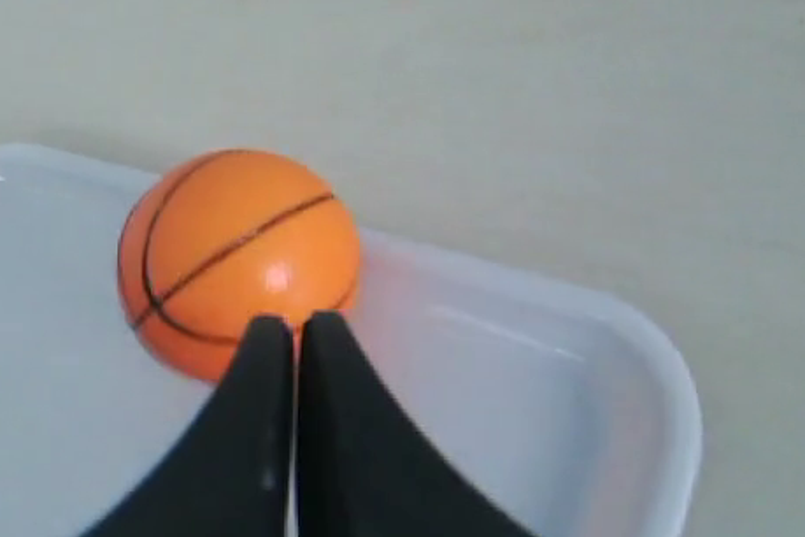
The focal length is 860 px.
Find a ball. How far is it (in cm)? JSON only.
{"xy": [242, 236], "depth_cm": 18.5}
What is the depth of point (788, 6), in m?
0.236
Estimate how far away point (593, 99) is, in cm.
24.2
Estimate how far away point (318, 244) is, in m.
0.190
